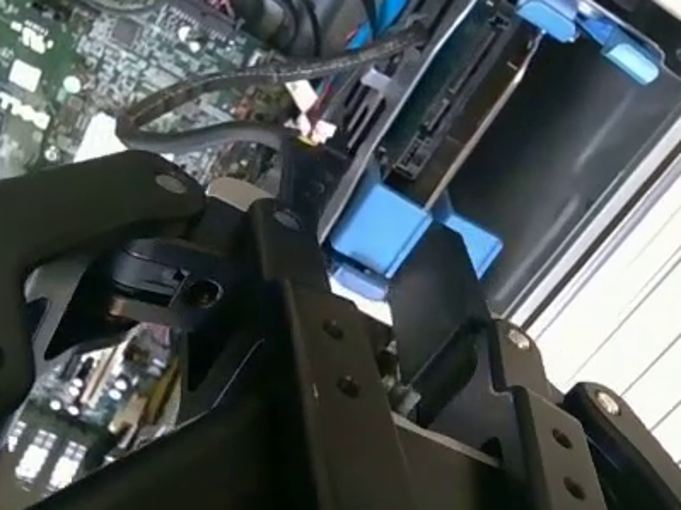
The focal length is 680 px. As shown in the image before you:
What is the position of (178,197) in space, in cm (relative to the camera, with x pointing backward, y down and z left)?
(-10.9, -0.9, 2.6)

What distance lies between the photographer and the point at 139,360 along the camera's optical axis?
1.372ft

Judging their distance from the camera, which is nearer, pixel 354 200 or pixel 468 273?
pixel 468 273

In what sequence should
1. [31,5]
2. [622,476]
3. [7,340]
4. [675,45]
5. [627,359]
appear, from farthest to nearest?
[627,359] > [31,5] > [675,45] > [622,476] > [7,340]

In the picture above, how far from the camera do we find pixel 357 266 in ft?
0.731

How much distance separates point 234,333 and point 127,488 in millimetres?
48

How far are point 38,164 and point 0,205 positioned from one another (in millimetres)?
304

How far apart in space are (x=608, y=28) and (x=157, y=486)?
0.189 m

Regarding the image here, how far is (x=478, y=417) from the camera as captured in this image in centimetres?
10.8

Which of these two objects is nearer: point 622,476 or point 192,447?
point 192,447

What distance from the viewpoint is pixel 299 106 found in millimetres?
299

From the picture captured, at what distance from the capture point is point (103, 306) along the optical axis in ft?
0.355

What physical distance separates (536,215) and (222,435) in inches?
7.59

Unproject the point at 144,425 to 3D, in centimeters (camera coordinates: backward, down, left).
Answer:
(-42.0, 10.6, 12.2)

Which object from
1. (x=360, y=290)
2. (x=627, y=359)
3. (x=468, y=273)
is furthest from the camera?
(x=627, y=359)

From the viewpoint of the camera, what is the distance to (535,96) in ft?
0.964

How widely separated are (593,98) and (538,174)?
34 millimetres

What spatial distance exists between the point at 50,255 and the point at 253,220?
0.037m

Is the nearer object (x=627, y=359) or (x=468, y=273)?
(x=468, y=273)

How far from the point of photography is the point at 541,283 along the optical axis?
8.79 inches

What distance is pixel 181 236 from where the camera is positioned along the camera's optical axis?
0.109m

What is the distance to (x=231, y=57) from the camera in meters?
0.334

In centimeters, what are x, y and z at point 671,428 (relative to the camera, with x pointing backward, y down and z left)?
(-46.4, 12.0, -22.8)
